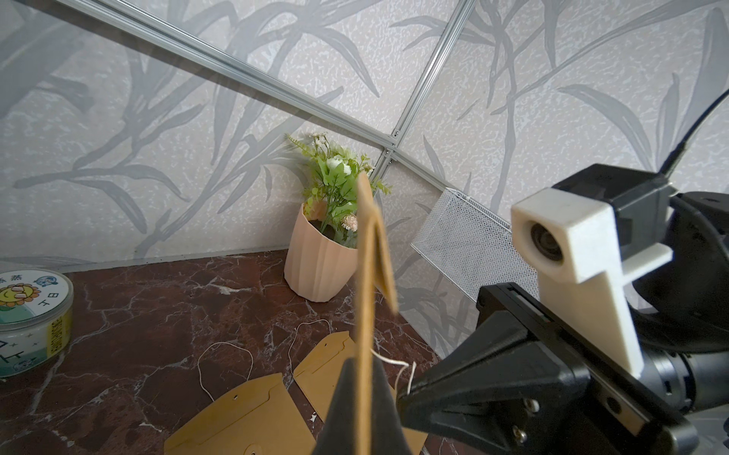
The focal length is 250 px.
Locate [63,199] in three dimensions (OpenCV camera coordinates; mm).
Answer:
(-469, -39, 398)

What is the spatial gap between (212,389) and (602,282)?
0.48m

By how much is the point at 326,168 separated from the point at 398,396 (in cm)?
49.2

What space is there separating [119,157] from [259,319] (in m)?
0.36

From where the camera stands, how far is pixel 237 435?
35.5 cm

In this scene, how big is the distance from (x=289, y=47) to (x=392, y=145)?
423 millimetres

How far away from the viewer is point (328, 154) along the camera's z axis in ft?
2.00

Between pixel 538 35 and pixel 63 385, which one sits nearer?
pixel 63 385

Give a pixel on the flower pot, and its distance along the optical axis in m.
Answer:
(315, 272), 0.583 m

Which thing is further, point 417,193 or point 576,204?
point 417,193

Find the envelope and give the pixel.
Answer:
[363,315]

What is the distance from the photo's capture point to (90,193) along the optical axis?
0.42 metres

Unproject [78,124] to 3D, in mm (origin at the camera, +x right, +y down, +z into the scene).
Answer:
(-408, -137, 365)

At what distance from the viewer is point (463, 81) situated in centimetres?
74.3

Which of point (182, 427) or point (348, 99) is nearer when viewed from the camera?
point (182, 427)

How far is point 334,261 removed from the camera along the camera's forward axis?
1.859 feet

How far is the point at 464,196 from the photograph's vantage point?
0.70 meters

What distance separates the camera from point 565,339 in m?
0.14

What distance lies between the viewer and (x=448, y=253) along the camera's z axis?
28.15 inches
